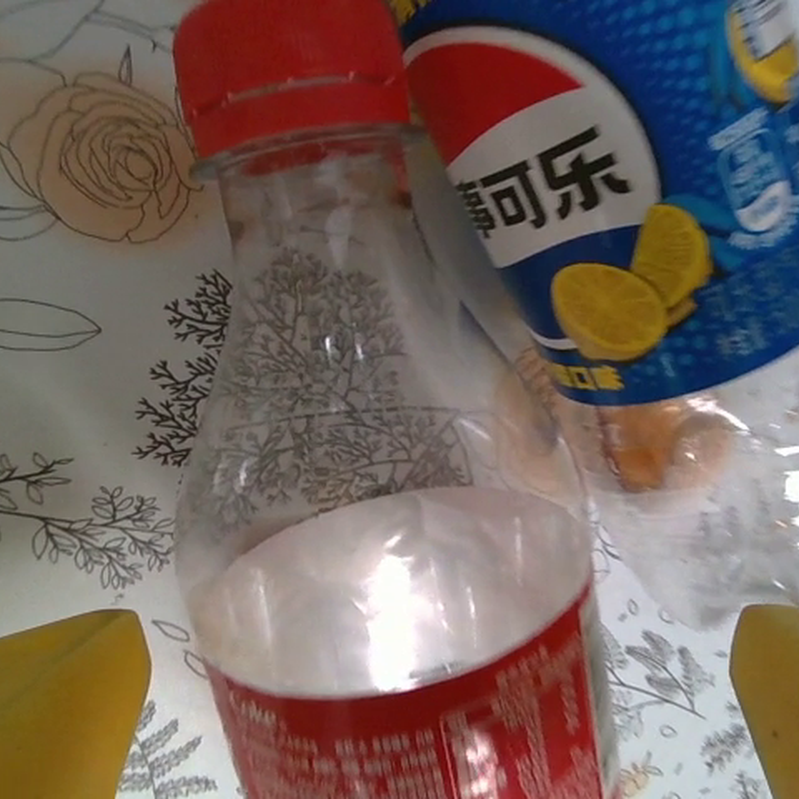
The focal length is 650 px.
how far to the red-capped bottle near (388,565) from gripper tips in each direction
(in centimetres) Count right and down and forward as positive.
(-0.6, -2.1, -0.9)
Aligning with the blue-labelled bottle near (669,233). Lateral correction? Vertical correction? (in centimetres) Use signs: + is right and down.
(3.2, -5.3)
How far ahead along the tool axis is the blue-labelled bottle near (669,233) from the TCP? (in centimetres)
2.2
